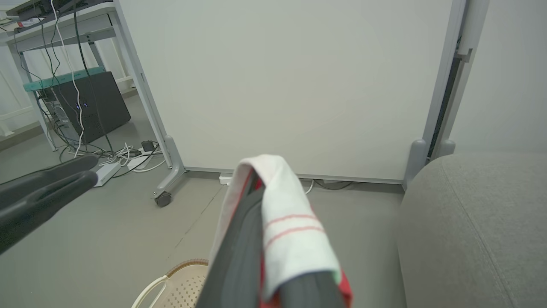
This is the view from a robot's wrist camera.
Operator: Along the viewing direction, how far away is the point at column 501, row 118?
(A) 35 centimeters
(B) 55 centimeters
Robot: B
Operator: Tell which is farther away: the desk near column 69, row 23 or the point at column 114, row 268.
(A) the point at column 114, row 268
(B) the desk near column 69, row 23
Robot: B
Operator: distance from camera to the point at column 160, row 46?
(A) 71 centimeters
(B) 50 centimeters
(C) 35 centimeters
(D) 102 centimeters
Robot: A
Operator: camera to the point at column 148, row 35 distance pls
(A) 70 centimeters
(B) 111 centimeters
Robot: A
